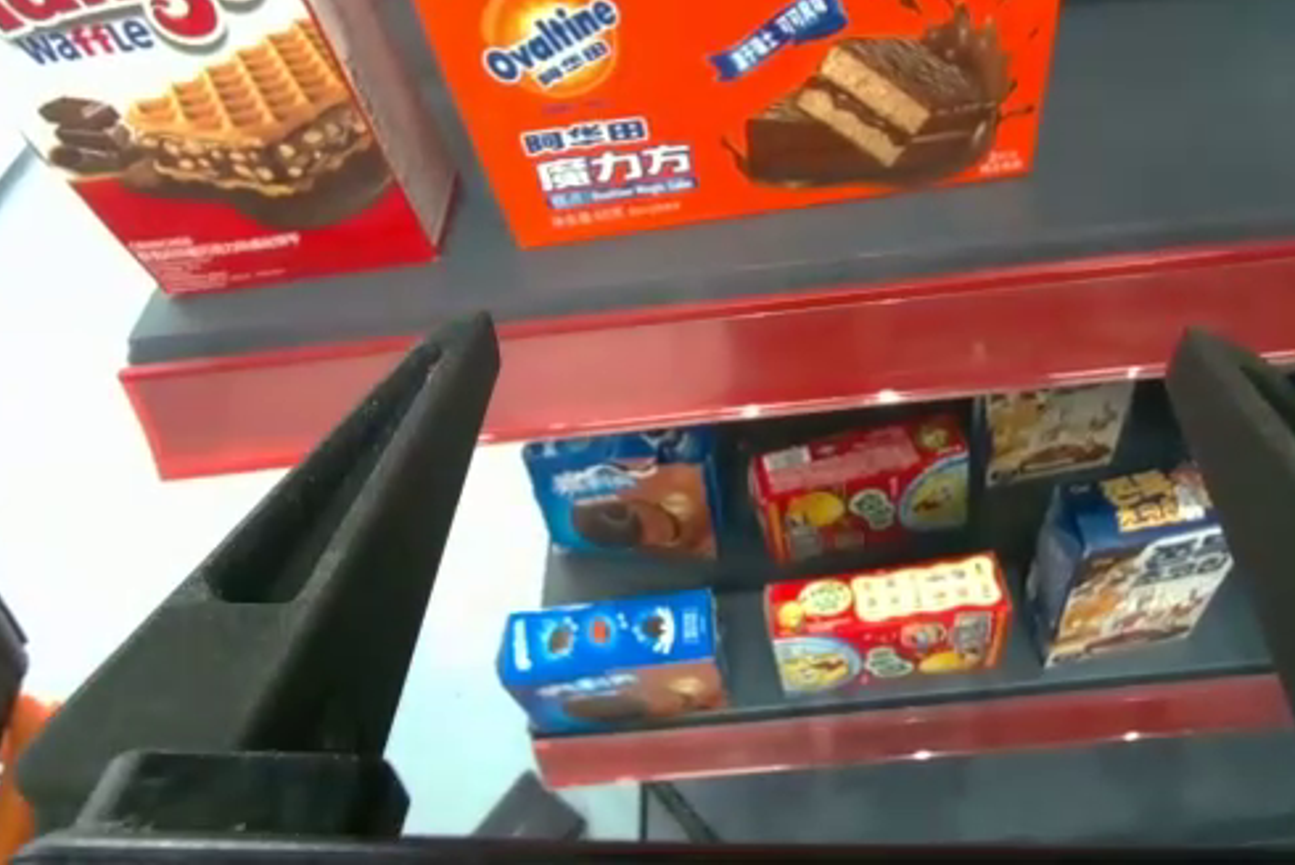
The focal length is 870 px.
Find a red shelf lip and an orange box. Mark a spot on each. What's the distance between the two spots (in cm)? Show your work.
Red shelf lip: pixel (1230, 704), depth ≈ 50.6 cm
Orange box: pixel (714, 62), depth ≈ 21.0 cm
Gap across the image ≈ 38.8 cm
Depth gap = 50.6 - 21.0 = 29.6 cm
Straight-line distance = √(gap across the image² + depth gap²) = √(38.8² + 29.6²) = 48.8 cm
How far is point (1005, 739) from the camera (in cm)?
51.1
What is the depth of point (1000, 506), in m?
0.555
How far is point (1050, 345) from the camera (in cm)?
22.9
